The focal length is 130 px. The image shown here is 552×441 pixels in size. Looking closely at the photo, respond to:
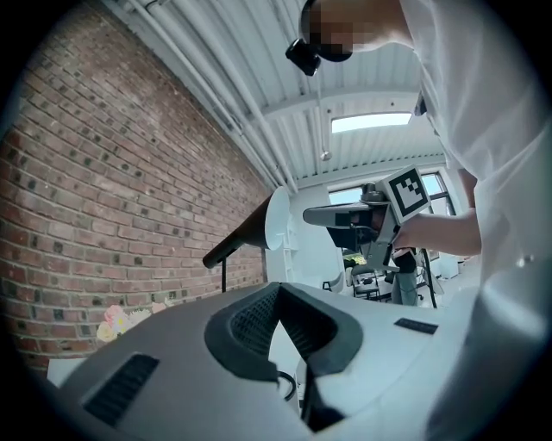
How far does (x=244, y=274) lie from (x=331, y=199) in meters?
2.76

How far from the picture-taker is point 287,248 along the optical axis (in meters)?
1.72

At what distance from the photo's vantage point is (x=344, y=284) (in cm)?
202.0

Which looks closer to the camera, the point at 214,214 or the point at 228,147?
the point at 214,214

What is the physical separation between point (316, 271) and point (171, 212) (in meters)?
2.45

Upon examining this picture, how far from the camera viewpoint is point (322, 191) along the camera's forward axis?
297.6cm

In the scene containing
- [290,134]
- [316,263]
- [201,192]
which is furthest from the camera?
[316,263]

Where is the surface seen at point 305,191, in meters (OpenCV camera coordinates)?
(0.659, -0.674, 3.097)

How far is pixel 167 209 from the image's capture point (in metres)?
0.61

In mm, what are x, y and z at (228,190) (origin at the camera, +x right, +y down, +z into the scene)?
(-499, -283, 1227)

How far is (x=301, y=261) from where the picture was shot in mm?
2541

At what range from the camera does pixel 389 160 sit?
2518 mm

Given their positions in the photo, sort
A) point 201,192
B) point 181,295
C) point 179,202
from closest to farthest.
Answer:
point 181,295 → point 179,202 → point 201,192

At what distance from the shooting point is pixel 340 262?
2288 mm

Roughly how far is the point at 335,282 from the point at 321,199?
1.82m

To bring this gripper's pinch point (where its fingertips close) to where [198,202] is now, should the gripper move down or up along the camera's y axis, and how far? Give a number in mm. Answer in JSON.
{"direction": "up", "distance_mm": 172}

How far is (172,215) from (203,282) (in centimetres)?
47.4

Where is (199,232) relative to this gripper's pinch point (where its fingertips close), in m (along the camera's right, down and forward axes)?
(-0.548, 0.041, 0.702)

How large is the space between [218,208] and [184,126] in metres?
0.73

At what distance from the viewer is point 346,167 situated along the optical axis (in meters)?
2.84

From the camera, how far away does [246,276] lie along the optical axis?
121.3 cm

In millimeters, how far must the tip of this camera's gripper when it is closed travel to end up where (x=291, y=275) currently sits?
1723

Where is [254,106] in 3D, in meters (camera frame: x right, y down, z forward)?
(-0.241, -1.149, 1.070)

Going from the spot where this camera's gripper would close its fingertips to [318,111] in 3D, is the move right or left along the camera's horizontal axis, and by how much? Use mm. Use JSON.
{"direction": "right", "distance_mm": 543}

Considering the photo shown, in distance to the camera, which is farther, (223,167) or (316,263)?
(316,263)

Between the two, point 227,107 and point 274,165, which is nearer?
point 227,107

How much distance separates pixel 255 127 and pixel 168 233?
178.4 cm
